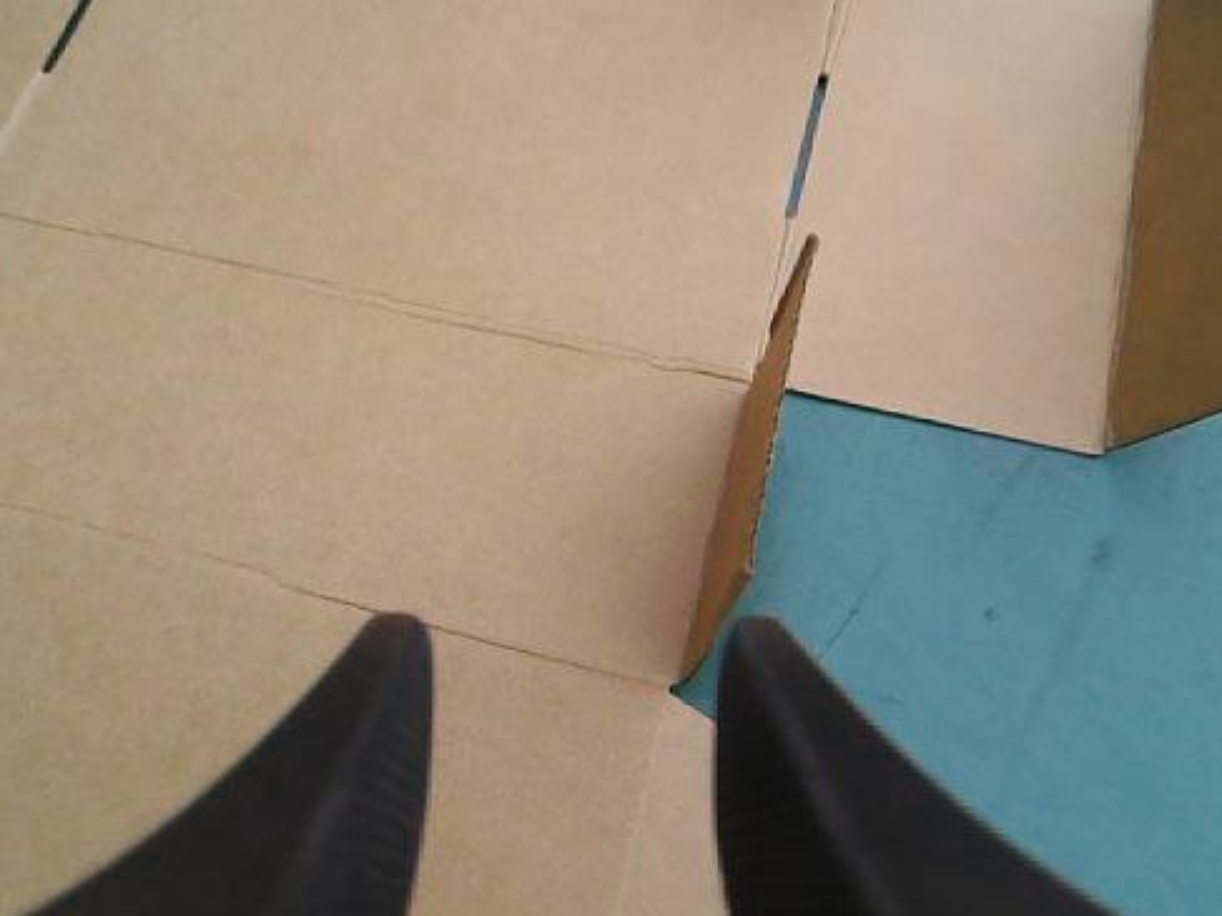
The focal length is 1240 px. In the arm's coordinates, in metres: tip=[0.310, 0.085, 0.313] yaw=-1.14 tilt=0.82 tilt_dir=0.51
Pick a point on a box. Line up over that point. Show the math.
Box: pixel (387, 136)
Going straight down, the gripper lands at: (630, 880)
Offset right in the picture ≈ -0.083 m
Offset up in the picture ≈ 0.241 m
Picture right, in the arm's axes = (cos(yaw), sin(yaw)) = (cos(-1.14), sin(-1.14)) = (0.418, -0.909)
Picture up, in the arm's axes = (-sin(yaw), cos(yaw)) = (0.909, 0.418)
Move = offset right × picture right + offset up × picture up = -0.083 × (0.418, -0.909) + 0.241 × (0.909, 0.418) = (0.184, 0.176) m
New position = tip + move = (0.310, 0.085) + (0.184, 0.176) = (0.494, 0.261) m
Distance to move = √(0.184² + 0.176²) = 0.255 m
Lined up already (within 0.02 m)? 0.255 ≥ 0.02, so no
